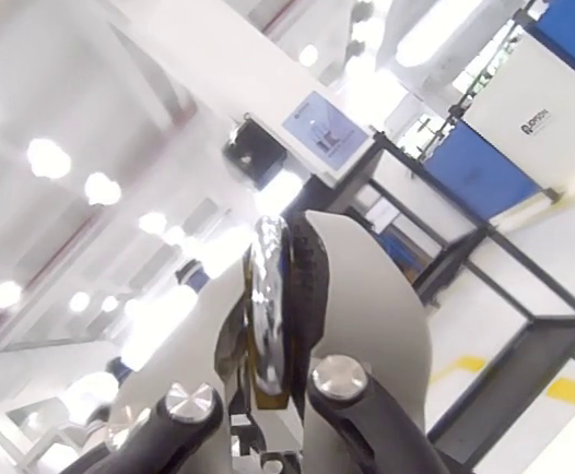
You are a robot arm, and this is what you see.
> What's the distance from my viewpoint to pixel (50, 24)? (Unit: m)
It's 3.90 m away.
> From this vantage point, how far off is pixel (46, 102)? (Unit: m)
It's 4.40 m away.
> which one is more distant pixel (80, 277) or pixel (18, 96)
My answer is pixel (80, 277).
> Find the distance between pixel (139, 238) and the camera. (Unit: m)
Close to 6.13 m.
